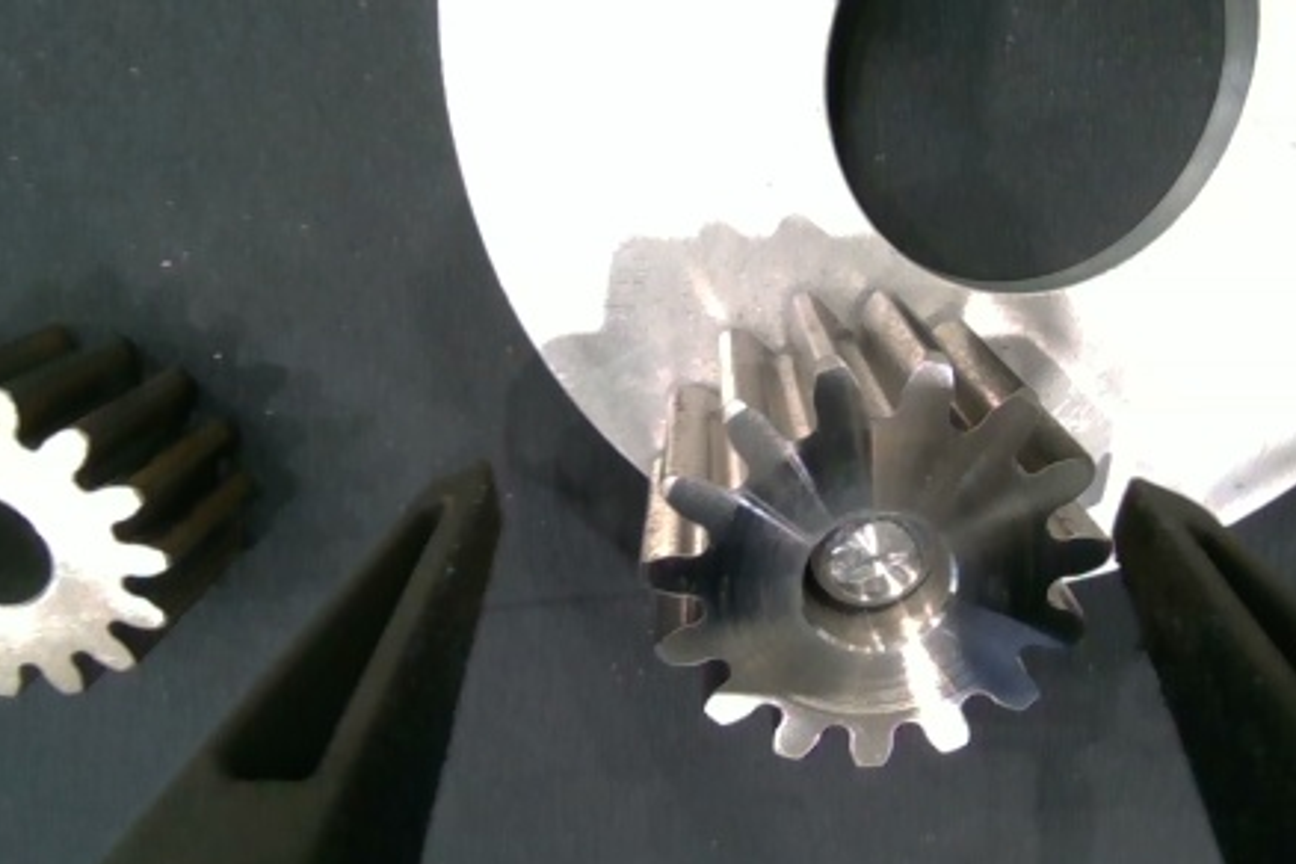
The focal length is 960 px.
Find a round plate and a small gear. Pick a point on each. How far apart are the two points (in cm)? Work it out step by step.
Round plate: pixel (1232, 341), depth: about 12.7 cm
Small gear: pixel (868, 534), depth: about 10.4 cm
Offset in the image plane: about 5.8 cm
Depth offset = 12.7 - 10.4 = 2.3 cm
Straight-line distance = sqrt(offset in the image plane^2 + depth offset^2) = sqrt(5.8^2 + 2.3^2) = 6.2 cm
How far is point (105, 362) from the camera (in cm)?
11.9
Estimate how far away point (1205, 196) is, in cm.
11.9
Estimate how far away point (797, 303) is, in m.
0.121
